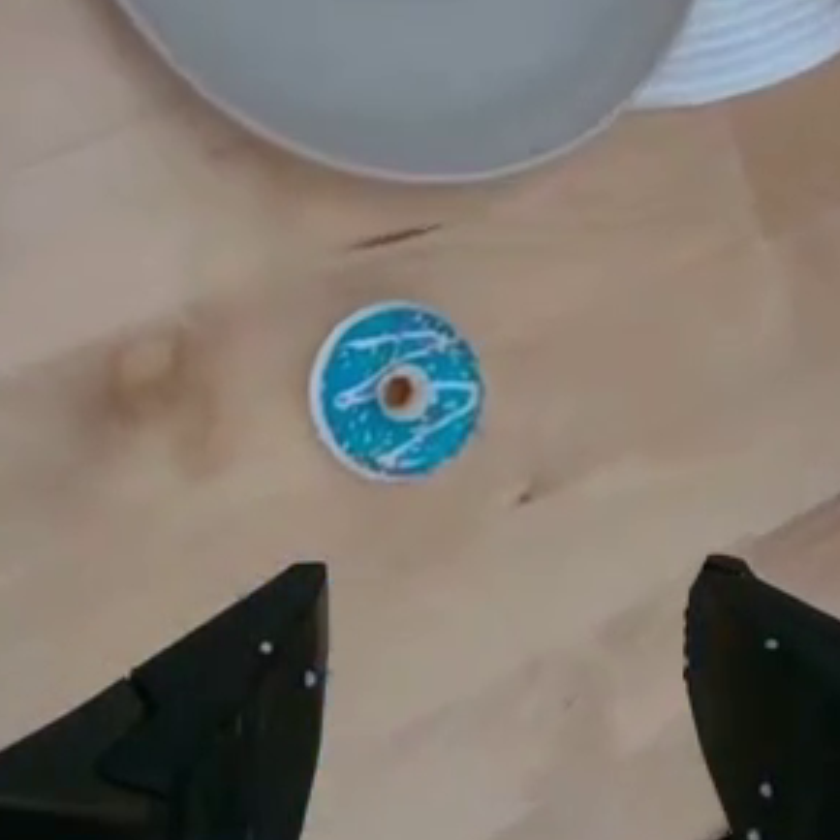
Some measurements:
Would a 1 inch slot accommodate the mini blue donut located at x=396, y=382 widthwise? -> No
